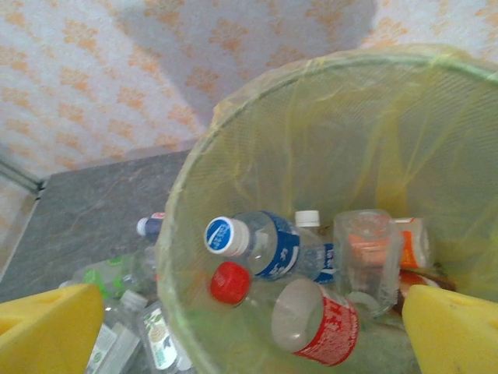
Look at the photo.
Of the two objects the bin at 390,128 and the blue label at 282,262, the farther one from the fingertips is the bin.
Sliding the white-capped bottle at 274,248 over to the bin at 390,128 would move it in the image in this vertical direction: up.
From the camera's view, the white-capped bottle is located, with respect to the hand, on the right.
